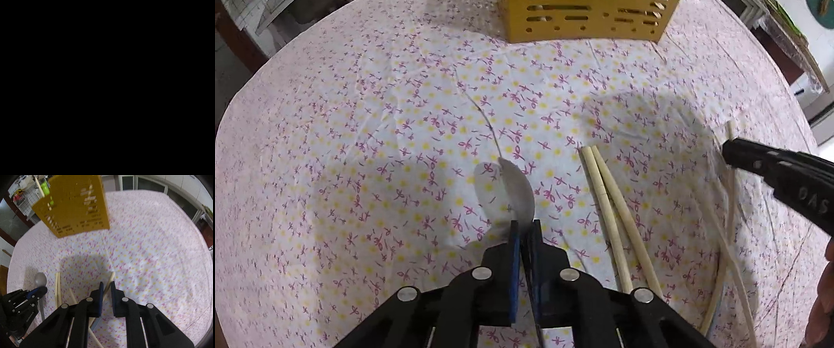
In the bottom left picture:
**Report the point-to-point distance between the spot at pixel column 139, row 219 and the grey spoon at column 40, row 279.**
291 mm

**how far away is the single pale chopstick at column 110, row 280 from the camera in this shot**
137 mm

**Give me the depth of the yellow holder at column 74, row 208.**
122 mm

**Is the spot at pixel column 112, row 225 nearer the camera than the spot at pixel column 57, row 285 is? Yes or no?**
no

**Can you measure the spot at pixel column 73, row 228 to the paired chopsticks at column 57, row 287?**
143 mm

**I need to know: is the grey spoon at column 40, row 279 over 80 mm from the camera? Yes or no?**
yes

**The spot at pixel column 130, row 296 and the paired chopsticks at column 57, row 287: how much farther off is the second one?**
24 mm

